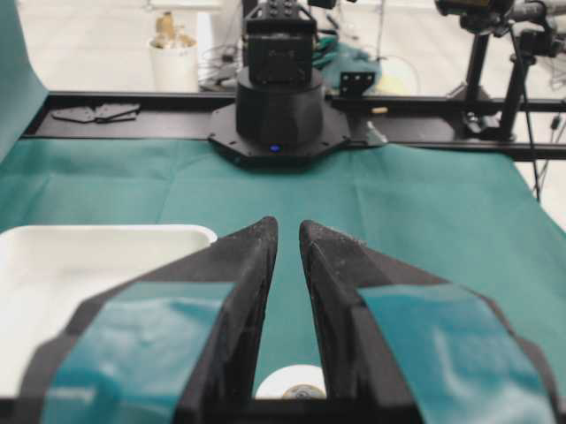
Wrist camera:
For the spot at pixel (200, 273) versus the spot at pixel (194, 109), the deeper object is the spot at pixel (194, 109).
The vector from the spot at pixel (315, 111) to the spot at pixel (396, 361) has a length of 0.73 m.
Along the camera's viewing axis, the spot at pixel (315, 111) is 0.79 m out.
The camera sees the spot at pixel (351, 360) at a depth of 0.09 m.
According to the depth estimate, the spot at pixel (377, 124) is 0.90 m from the camera.
